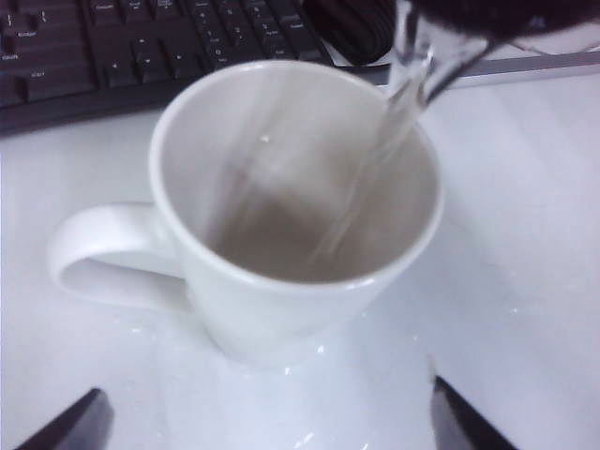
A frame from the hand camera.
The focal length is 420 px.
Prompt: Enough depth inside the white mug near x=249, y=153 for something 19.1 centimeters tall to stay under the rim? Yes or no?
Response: no

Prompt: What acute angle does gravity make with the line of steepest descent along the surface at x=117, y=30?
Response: 88°

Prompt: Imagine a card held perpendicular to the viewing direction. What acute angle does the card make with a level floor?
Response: 31°

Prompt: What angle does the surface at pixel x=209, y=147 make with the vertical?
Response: 6°

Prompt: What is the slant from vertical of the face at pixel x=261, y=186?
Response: 6°

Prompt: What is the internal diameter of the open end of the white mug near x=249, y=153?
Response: 7.8 centimeters

